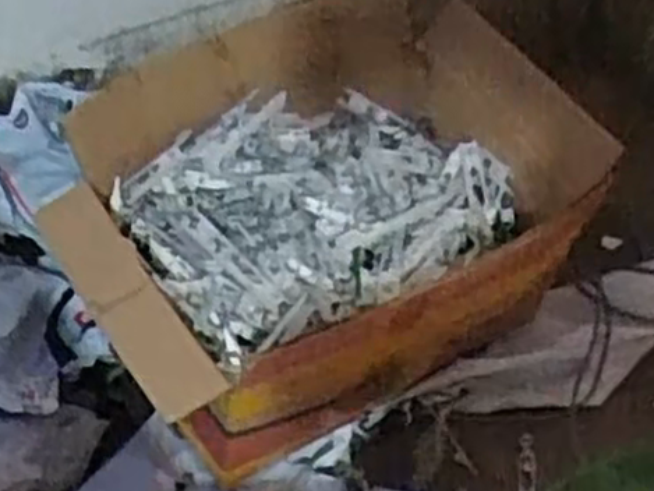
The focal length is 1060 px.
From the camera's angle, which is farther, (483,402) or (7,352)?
(483,402)

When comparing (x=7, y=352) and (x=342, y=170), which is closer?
(x=7, y=352)

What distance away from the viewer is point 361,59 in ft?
3.713

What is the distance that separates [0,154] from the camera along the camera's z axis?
101.4cm

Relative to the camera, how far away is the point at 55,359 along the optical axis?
1.036 meters

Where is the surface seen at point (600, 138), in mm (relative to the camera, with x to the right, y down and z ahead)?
(290, -113, 1149)

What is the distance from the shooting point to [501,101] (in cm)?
111.1

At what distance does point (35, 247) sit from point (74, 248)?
15.4 cm

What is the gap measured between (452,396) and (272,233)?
0.891ft

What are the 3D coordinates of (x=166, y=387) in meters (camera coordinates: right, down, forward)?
(-0.139, 0.123, 0.912)

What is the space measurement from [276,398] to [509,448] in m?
0.320

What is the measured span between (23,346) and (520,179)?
1.780 ft

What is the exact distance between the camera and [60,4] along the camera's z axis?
1.301m

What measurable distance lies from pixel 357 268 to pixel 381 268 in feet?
0.085

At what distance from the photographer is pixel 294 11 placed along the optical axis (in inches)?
42.85

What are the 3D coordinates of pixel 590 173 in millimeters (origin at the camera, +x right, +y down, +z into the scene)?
(283, -77, 1162)

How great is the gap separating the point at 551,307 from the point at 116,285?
1.607 feet

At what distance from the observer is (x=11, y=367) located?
3.284 ft

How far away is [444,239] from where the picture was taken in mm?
1090

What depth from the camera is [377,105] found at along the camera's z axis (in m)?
1.162

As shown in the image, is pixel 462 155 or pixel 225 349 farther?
pixel 462 155
